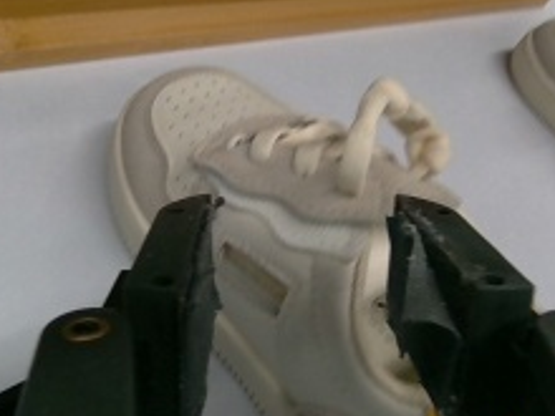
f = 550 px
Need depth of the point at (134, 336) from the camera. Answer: ~7.3 cm
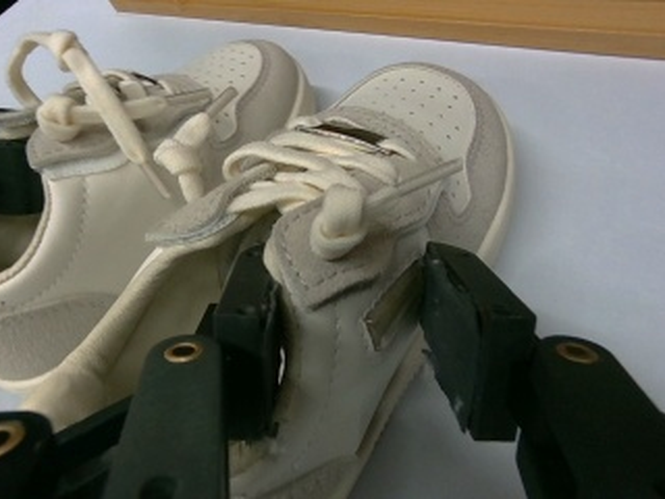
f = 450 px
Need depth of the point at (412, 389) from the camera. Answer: ~12.6 cm
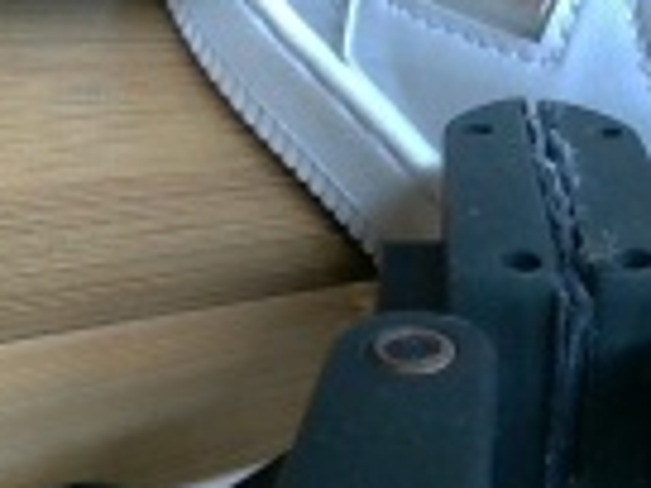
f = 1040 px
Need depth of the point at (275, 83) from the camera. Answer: ~14.4 cm
